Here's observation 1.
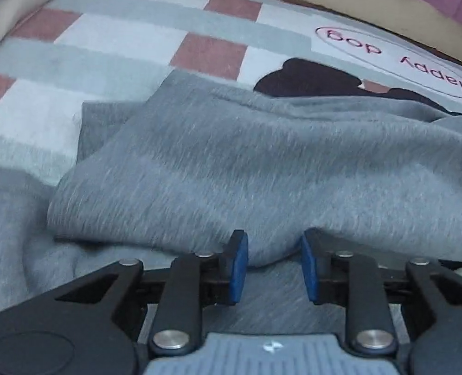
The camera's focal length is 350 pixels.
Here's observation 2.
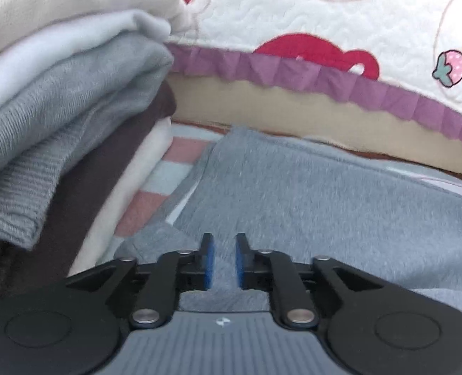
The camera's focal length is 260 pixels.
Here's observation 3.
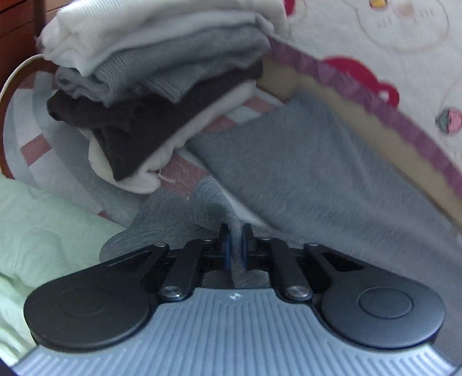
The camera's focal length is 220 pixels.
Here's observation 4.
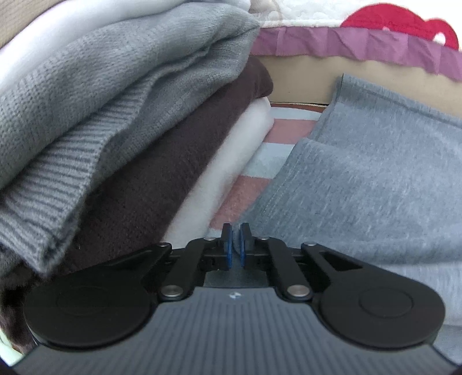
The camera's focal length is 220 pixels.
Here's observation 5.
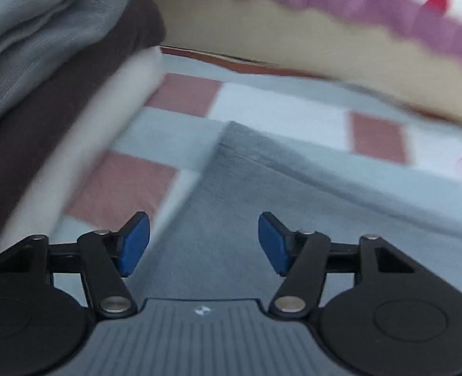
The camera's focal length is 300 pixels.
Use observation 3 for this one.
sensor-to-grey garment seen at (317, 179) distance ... 342 mm
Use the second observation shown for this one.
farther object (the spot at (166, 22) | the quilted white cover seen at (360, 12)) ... the quilted white cover seen at (360, 12)
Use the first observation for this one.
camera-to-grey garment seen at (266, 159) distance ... 181 mm
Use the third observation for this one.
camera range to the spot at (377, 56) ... 304 mm
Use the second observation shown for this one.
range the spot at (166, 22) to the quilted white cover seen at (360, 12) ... 285 mm
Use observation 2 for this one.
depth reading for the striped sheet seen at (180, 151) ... 379 mm
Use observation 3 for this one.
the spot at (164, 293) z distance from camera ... 60 mm
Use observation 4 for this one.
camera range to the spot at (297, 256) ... 93 mm
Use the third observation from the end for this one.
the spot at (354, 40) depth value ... 314 mm
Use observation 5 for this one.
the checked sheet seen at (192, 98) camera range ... 312 mm
